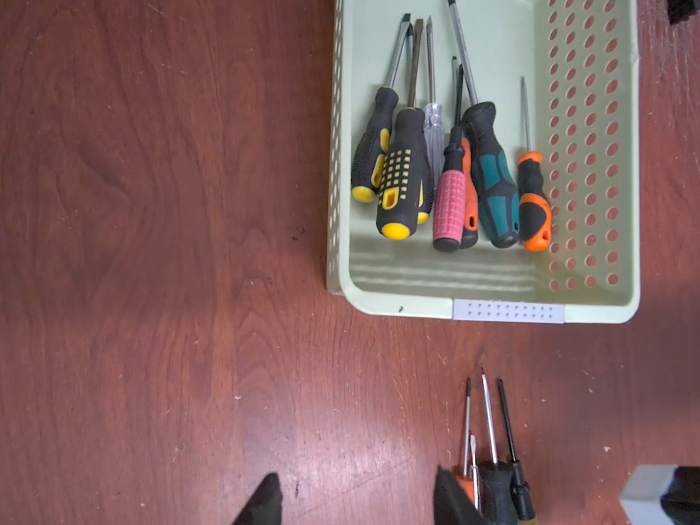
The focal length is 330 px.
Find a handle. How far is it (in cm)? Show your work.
Location: (493, 183)
Edge pixels: (476, 104), (508, 246)
Size in pixels = √((508 - 476)² + (246 - 104)²) = 146 px
Actual size ≈ 11.1 cm
Distance = focal length × actual size / size in pixels = 330 × 11.1 / 146 = 25.1 cm
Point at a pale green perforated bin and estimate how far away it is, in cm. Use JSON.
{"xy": [559, 38], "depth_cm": 29.4}
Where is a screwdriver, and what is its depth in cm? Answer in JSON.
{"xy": [532, 206], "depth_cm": 27.8}
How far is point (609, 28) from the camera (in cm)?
25.4
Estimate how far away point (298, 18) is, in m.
0.254
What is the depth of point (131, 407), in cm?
21.0
